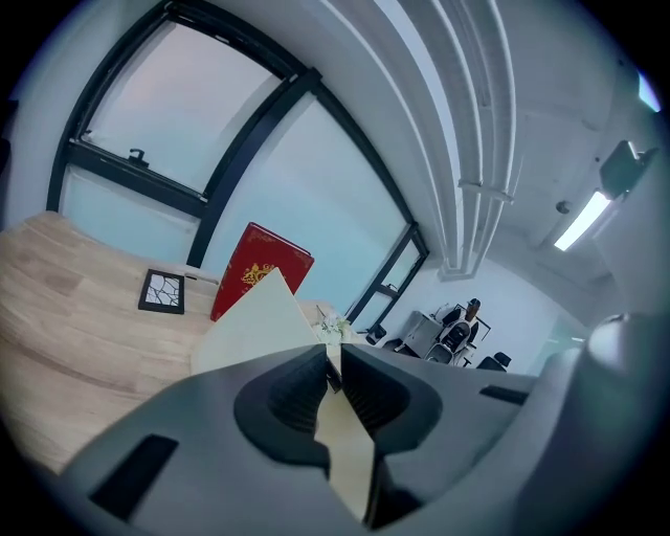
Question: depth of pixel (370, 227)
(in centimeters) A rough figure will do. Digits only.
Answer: 139

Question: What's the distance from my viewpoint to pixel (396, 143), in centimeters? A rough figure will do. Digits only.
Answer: 81

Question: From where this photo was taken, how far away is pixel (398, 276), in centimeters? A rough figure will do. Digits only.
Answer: 224

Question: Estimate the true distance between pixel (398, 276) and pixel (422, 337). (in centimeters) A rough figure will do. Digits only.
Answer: 133

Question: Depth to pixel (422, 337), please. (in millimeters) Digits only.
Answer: 2524

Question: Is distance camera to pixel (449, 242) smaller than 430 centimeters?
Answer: yes

